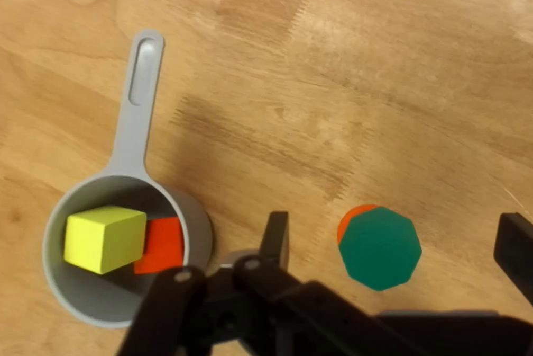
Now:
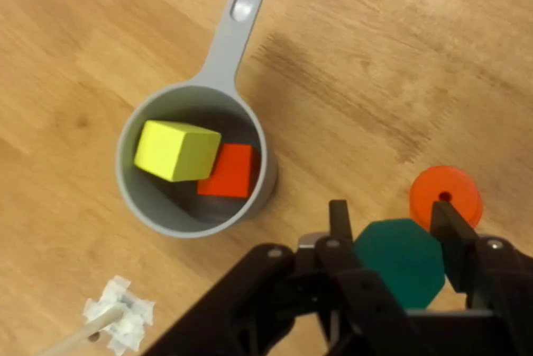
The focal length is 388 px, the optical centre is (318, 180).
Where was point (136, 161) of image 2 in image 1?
[66, 257]
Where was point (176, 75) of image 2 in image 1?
[99, 153]
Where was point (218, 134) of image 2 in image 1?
[142, 213]
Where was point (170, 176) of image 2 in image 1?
[98, 269]
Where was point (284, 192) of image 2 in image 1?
[224, 249]
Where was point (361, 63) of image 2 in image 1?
[275, 110]
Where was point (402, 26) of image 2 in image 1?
[308, 67]
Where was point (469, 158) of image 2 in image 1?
[393, 184]
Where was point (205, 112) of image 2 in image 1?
[128, 190]
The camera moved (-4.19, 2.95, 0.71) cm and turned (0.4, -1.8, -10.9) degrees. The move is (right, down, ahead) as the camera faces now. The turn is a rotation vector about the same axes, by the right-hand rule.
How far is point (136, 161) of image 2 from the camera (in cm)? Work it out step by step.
Match in image 1: (66, 257)
Lens distortion: small
Without the rotation = (66, 257) rotated by (-0.4, 1.8, 10.9) degrees = (73, 211)
Parallax in x = 73 - 136 = -63 px
Pixels from centre = 73 - 318 = -245 px
Depth = (focal length * move right - pixels from centre * move ahead) / parallax = (388 * (-4.19) - (-245) * 0.71) / (-63) = (-1625.72 - (-173.95)) / (-63) = -1451.77 / (-63) = 23.0 cm
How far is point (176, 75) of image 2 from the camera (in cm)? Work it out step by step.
Match in image 1: (99, 153)
Lens distortion: small
Without the rotation = (99, 153) rotated by (-0.4, 1.8, 10.9) degrees = (123, 117)
Parallax in x = 123 - 176 = -53 px
Pixels from centre = 123 - 318 = -195 px
Depth = (focal length * move right - pixels from centre * move ahead) / parallax = (388 * (-4.19) - (-195) * 0.71) / (-53) = (-1625.72 - (-138.45)) / (-53) = -1487.27 / (-53) = 28.1 cm
